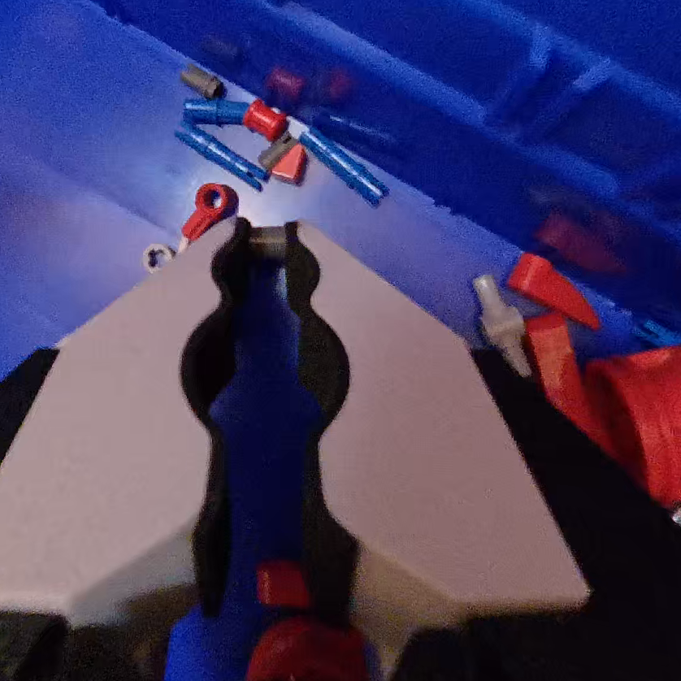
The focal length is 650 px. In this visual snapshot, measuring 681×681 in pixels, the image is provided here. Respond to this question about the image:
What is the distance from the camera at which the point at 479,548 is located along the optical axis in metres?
0.073

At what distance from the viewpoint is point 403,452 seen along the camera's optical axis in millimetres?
83

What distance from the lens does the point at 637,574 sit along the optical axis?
0.237ft

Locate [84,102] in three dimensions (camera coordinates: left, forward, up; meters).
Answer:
(0.064, 0.153, 0.059)

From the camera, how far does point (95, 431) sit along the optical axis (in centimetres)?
8.1

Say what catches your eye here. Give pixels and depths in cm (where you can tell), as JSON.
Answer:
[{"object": "small red connector", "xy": [207, 205]}, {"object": "small grey pin", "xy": [268, 243], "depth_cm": 14.5}]

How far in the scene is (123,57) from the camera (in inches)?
5.97

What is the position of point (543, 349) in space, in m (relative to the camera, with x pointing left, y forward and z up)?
(-0.042, 0.147, -0.001)

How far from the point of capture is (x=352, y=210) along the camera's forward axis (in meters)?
0.154

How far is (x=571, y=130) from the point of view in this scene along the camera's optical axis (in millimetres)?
95

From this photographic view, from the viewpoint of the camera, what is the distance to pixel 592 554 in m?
0.074
